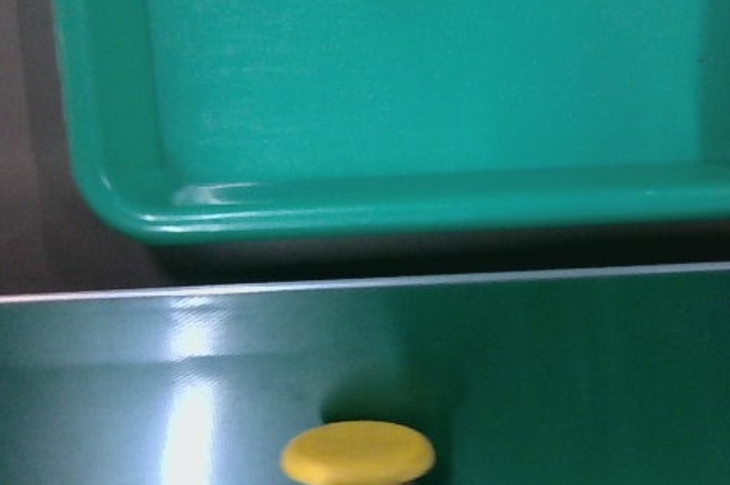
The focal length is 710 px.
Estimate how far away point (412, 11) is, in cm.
24.6
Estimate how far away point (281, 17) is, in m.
0.246
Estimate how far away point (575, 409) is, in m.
0.193
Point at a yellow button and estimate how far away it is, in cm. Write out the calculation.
Pixel: (354, 453)
Opposite edges: (283, 456), (434, 456)
Apparent size = 434 − 283 = 151 px
Physical size ≈ 3.7 cm
Distance from the camera = focal length × physical size / apparent size = 710 × 3.7 / 151 = 17.4 cm
